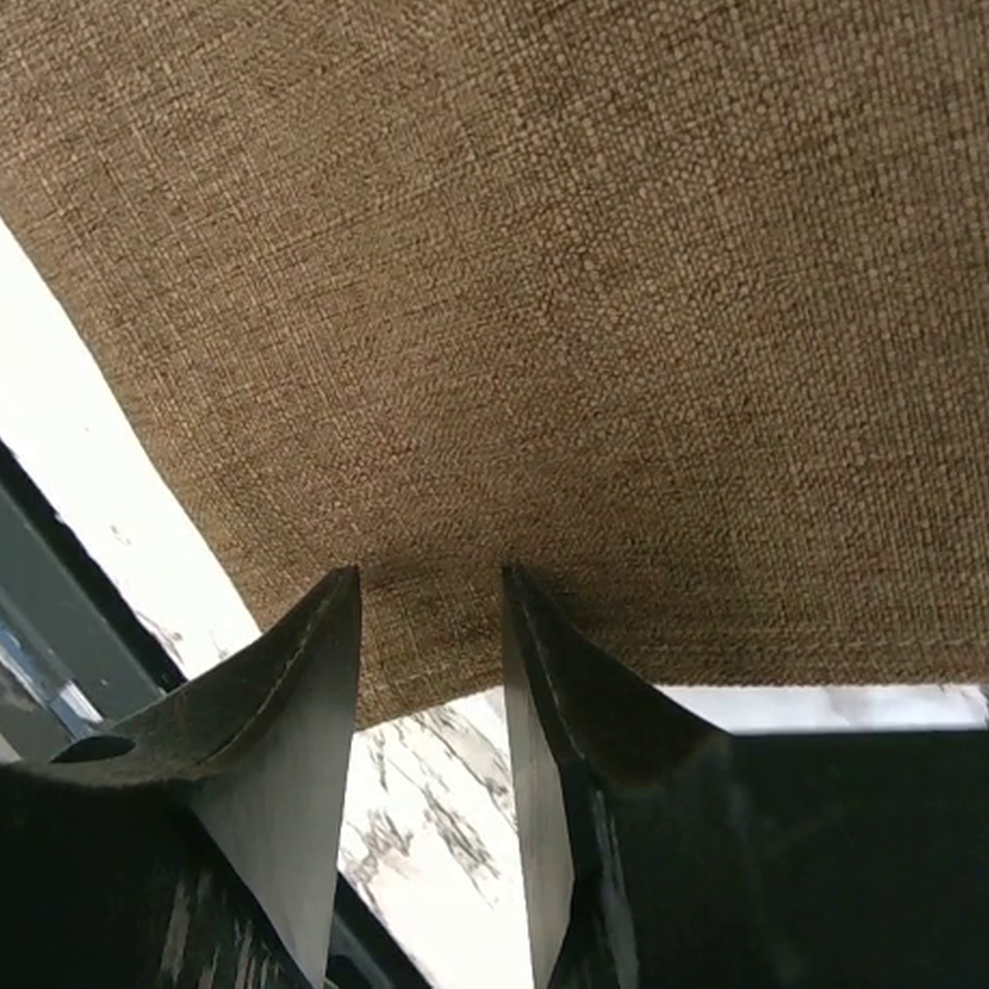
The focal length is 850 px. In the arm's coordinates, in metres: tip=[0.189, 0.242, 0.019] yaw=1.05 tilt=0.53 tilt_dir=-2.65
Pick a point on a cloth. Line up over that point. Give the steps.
Cloth: pixel (697, 287)
Spot straight below the gripper: (432, 585)
Error right in the image ~ 0.037 m
Error up in the image ~ 0.062 m
Image right, in the arm's axes = (cos(yaw), sin(yaw)) = (cos(1.05), sin(1.05)) = (0.498, 0.867)
Image up, in the arm's axes = (-sin(yaw), cos(yaw)) = (-0.867, 0.498)
Move = error right * image right + error up * image up = 0.037 * (0.498, 0.867) + 0.062 * (-0.867, 0.498) = (-0.035, 0.063) m
Target = tip + move = (0.189, 0.242) + (-0.035, 0.063) = (0.154, 0.305) m
Distance to move = sqrt((-0.035)**2 + 0.063**2) = 0.072 m
Lined up before moving (within 0.02 m)? 0.072 >= 0.02, so no
